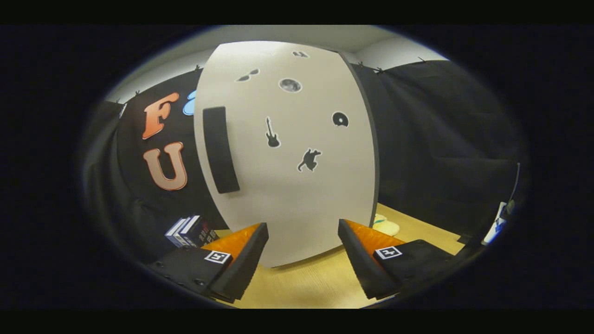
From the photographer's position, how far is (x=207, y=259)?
66 millimetres

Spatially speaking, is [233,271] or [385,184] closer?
[233,271]

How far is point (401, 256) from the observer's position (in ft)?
0.21

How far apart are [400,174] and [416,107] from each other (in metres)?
0.65

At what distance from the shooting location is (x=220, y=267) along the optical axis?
6.1 cm

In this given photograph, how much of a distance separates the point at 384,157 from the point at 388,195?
1.185ft

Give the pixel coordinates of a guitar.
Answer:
(270, 136)

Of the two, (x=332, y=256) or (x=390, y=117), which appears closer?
(x=332, y=256)

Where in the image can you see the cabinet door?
(297,153)

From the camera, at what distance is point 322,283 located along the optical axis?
13.49 inches

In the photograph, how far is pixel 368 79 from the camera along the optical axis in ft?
3.06

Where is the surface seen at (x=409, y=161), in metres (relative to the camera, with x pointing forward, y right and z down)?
(0.965, 0.844, -0.106)

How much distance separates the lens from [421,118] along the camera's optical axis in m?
0.80

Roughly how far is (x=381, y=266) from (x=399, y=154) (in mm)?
1273

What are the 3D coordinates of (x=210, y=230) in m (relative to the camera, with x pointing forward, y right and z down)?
(0.435, -0.319, 0.233)

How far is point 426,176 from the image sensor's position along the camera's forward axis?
857mm

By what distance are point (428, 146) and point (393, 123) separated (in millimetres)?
366

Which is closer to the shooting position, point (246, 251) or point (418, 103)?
point (246, 251)

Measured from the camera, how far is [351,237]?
0.370 ft

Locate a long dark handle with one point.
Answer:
(220, 149)

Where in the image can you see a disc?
(340, 119)
